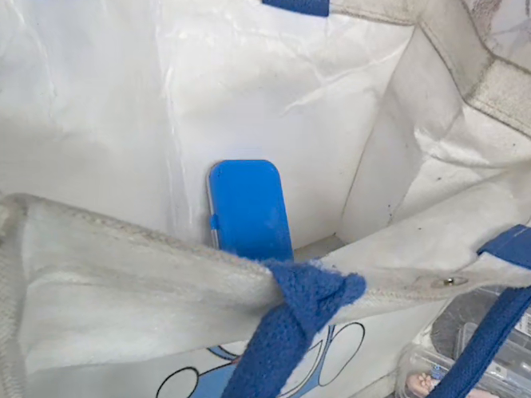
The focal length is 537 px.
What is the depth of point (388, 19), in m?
0.301
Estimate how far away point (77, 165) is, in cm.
25.7
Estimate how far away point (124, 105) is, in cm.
27.4
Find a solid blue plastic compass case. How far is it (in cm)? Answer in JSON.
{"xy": [245, 209], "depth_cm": 33.5}
